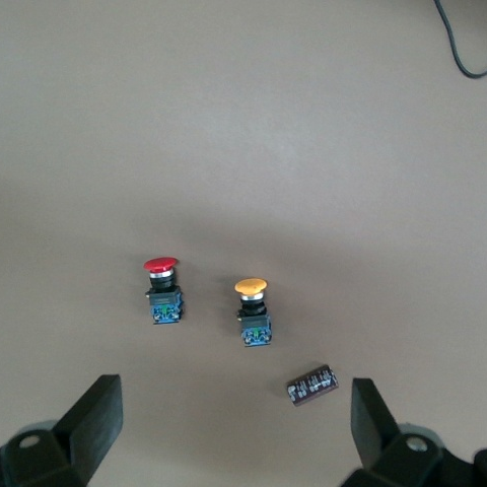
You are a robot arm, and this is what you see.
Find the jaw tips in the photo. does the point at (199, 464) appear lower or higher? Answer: lower
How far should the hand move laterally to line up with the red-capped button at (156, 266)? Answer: left: 117 mm
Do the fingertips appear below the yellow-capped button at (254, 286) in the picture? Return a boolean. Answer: true
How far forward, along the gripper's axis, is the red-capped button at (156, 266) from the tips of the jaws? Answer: roughly 309 mm
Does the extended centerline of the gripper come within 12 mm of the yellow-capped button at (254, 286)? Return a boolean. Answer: false
